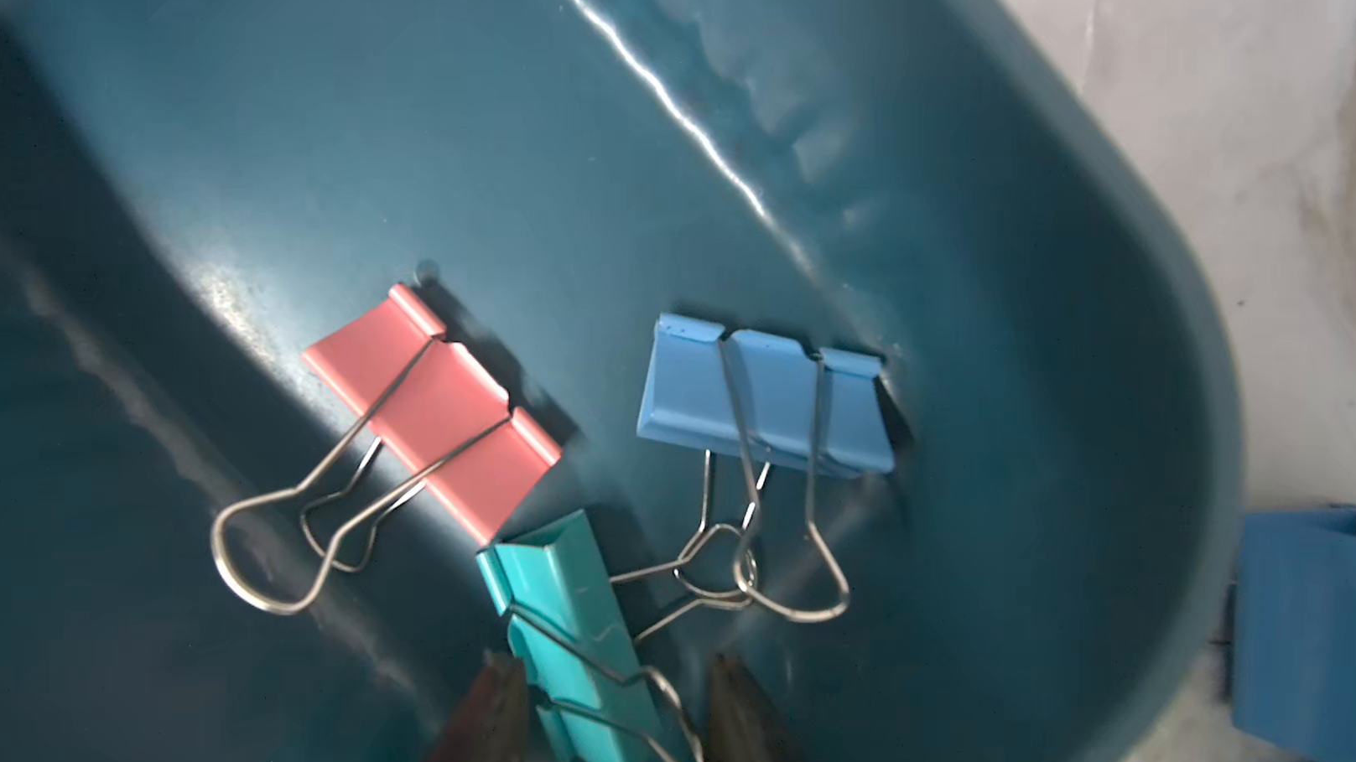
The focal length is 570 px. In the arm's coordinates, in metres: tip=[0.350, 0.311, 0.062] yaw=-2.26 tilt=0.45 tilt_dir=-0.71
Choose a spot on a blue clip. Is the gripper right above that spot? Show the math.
Blue clip: at (764, 401)
Where the gripper would land: (619, 601)
Gap right in the picture ~ 0.030 m
Gap up in the picture ~ 0.043 m
Picture right, in the arm's axes = (cos(yaw), sin(yaw)) = (cos(-2.26), sin(-2.26)) = (-0.636, -0.772)
Picture up, in the arm's axes = (-sin(yaw), cos(yaw)) = (0.772, -0.636)
Move = gap right * picture right + gap up * picture up = 0.030 * (-0.636, -0.772) + 0.043 * (0.772, -0.636) = (0.014, -0.051) m
Goal = tip + move = (0.350, 0.311) + (0.014, -0.051) = (0.364, 0.260) m
Distance to move = sqrt(0.014**2 + (-0.051)**2) = 0.053 m
Lined up (within 0.02 m)? 0.053 >= 0.02, so no
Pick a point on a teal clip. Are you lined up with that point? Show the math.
Teal clip: at (564, 645)
Where the gripper would land: (619, 601)
Gap right in the picture ~ -0.012 m
Gap up in the picture ~ -0.006 m
Picture right, in the arm's axes = (cos(yaw), sin(yaw)) = (cos(-2.26), sin(-2.26)) = (-0.636, -0.772)
Picture up, in the arm's axes = (-sin(yaw), cos(yaw)) = (0.772, -0.636)
Move = gap right * picture right + gap up * picture up = -0.012 * (-0.636, -0.772) + (-0.006) * (0.772, -0.636) = (0.003, 0.013) m
Goal = tip + move = (0.350, 0.311) + (0.003, 0.013) = (0.353, 0.324) m
Distance to move = sqrt(0.003**2 + 0.013**2) = 0.013 m
Lined up (within 0.02 m)? 0.013 < 0.02, so yes
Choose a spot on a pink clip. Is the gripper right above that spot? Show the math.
Pink clip: at (433, 409)
Where the gripper would land: (619, 601)
Gap right in the picture ~ -0.039 m
Gap up in the picture ~ 0.040 m
Picture right, in the arm's axes = (cos(yaw), sin(yaw)) = (cos(-2.26), sin(-2.26)) = (-0.636, -0.772)
Picture up, in the arm's axes = (-sin(yaw), cos(yaw)) = (0.772, -0.636)
Move = gap right * picture right + gap up * picture up = -0.039 * (-0.636, -0.772) + 0.040 * (0.772, -0.636) = (0.056, 0.005) m
Goal = tip + move = (0.350, 0.311) + (0.056, 0.005) = (0.406, 0.316) m
Distance to move = sqrt(0.056**2 + 0.005**2) = 0.056 m
Lined up (within 0.02 m)? 0.056 >= 0.02, so no
